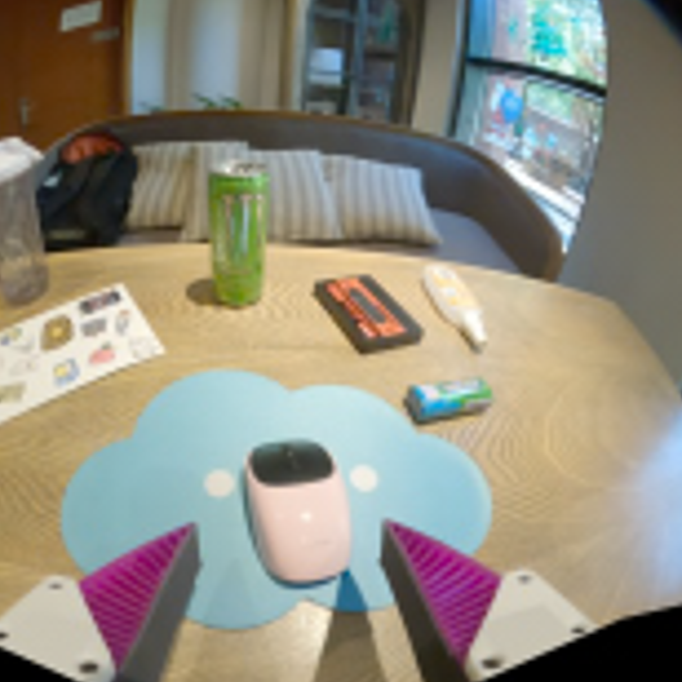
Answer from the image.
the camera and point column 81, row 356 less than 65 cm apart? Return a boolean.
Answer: True
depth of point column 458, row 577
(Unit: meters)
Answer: 0.101
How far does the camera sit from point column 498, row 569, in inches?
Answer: 9.1
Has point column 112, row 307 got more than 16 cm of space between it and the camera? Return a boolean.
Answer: True
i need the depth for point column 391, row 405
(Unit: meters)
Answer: 0.342
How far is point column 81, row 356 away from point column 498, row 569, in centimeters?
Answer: 41.1
